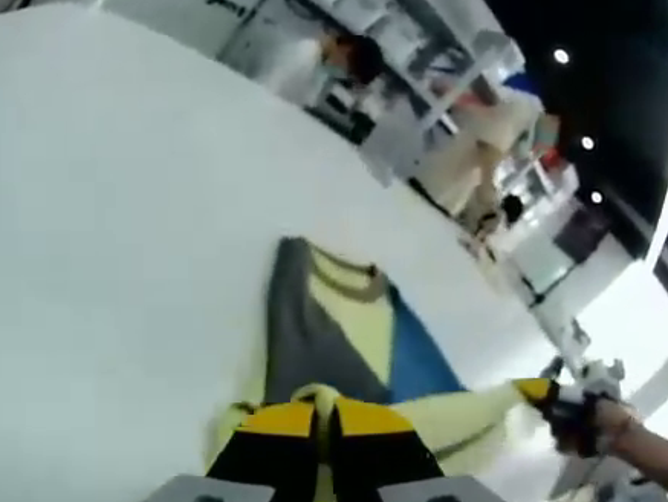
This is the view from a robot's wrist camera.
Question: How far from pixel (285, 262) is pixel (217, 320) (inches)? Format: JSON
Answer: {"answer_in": 4.3}

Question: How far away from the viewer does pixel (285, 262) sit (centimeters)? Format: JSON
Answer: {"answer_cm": 31.3}

